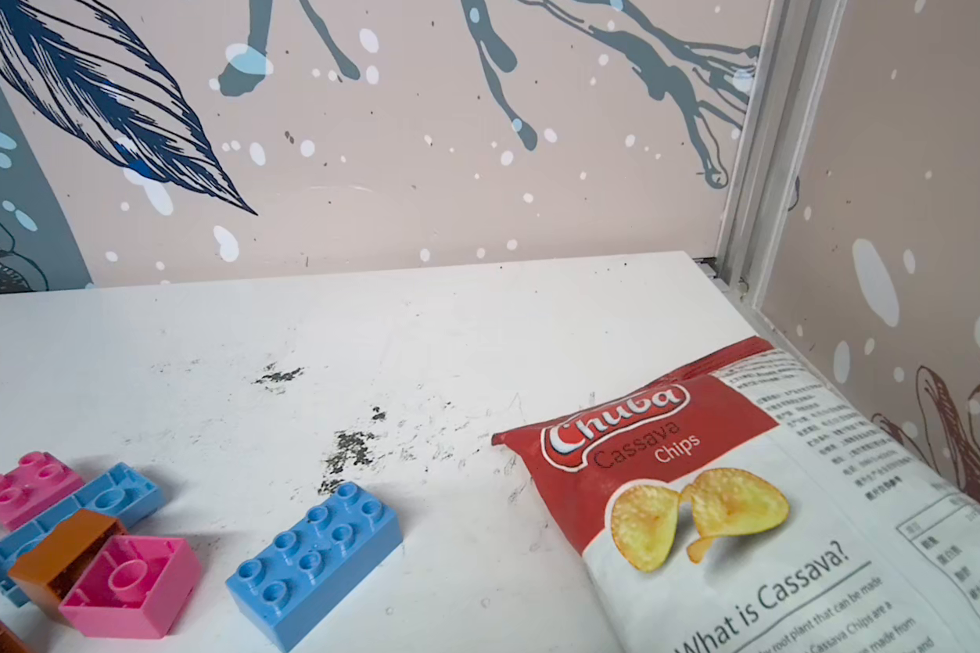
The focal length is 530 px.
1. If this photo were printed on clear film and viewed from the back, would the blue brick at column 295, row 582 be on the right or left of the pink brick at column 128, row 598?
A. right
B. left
B
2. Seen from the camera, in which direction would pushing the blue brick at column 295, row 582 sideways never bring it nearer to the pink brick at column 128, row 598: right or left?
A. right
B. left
A
